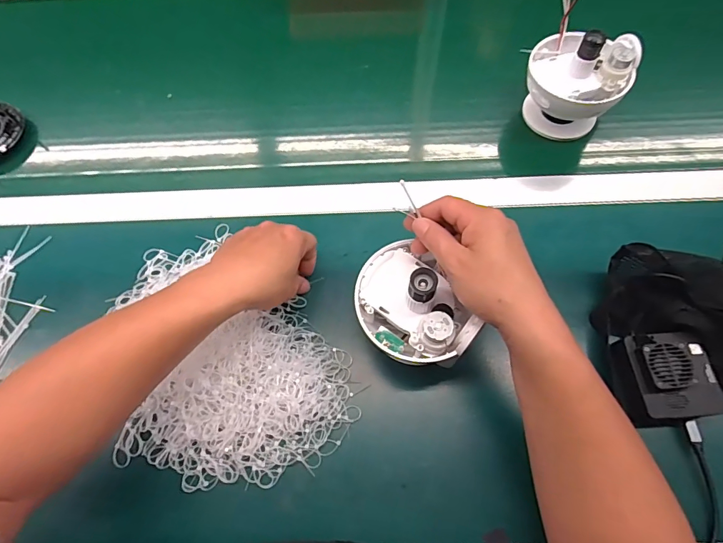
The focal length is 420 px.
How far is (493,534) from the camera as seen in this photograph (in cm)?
37.2

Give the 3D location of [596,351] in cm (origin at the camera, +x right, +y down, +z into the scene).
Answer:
(24.0, 8.1, 42.9)

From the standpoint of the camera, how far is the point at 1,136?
567 millimetres

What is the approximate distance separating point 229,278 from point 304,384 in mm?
132

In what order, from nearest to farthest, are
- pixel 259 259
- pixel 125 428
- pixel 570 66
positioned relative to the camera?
1. pixel 259 259
2. pixel 125 428
3. pixel 570 66

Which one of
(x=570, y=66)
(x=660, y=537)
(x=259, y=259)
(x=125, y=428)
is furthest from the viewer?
(x=570, y=66)

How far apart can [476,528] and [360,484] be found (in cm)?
10.9

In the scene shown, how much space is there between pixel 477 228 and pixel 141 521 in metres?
0.40

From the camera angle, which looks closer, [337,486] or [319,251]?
[337,486]

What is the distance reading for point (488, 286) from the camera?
1.014 ft

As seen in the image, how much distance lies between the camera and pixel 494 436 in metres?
0.40

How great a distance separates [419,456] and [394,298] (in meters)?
0.15

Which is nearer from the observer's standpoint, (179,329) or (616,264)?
(179,329)

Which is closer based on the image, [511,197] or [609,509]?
[609,509]

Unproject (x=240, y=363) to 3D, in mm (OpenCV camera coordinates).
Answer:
(-118, 89, 410)

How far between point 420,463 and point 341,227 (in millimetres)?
270

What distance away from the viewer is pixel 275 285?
37.4cm

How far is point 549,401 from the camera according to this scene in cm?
30.0

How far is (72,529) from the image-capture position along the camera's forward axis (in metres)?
0.38

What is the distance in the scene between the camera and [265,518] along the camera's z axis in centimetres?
38.8

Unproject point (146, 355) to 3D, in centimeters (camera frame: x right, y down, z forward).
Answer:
(-16.1, 6.3, 31.6)

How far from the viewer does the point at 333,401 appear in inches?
16.37

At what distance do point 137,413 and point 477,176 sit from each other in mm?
486
